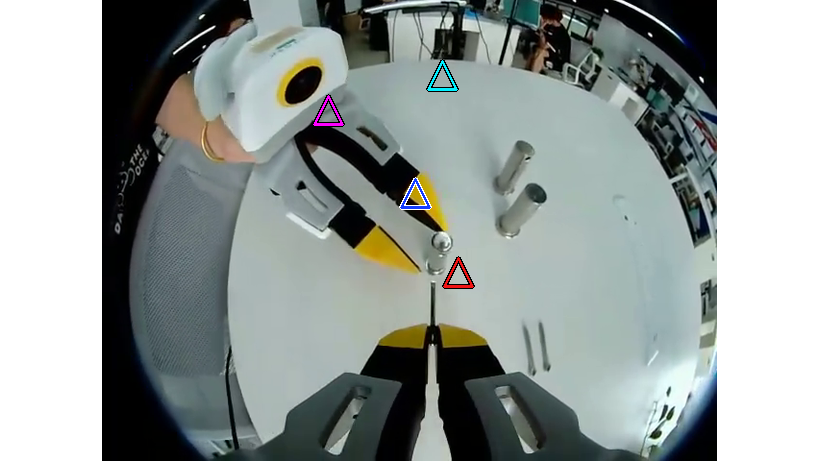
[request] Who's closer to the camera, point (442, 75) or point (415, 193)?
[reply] point (415, 193)
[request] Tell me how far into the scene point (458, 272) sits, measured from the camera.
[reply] approx. 176 mm
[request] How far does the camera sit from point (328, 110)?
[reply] approx. 107 mm
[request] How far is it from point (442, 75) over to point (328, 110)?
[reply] approx. 340 mm
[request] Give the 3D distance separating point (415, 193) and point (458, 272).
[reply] approx. 83 mm
